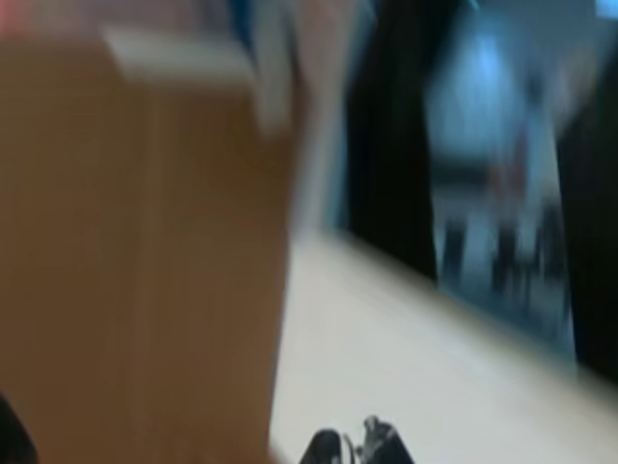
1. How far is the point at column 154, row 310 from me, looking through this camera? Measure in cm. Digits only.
94.5
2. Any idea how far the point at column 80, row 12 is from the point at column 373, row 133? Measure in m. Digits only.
0.414
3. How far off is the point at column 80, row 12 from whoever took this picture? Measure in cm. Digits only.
83.1
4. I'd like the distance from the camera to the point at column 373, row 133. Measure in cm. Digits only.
91.2
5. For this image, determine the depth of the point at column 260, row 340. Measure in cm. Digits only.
101.7
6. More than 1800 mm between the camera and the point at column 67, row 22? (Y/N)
N.
